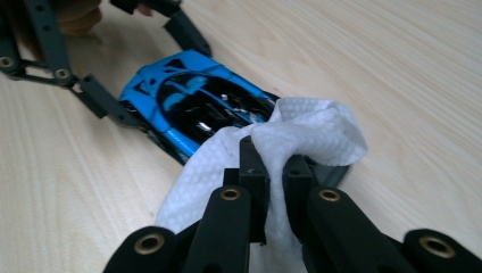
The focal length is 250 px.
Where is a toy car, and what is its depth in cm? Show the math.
Position in the image: (191, 99)
Edge pixels: (168, 152), (219, 63)
Size in pixels = √((219 - 168)² + (152 - 63)²) = 103 px
Actual size ≈ 6.7 cm
Distance = focal length · actual size / size in pixels = 250 · 6.7 / 103 = 16.3 cm
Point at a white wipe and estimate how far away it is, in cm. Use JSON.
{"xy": [310, 127], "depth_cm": 9.1}
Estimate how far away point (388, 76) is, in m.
0.19
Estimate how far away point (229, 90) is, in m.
0.15
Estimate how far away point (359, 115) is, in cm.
16.9
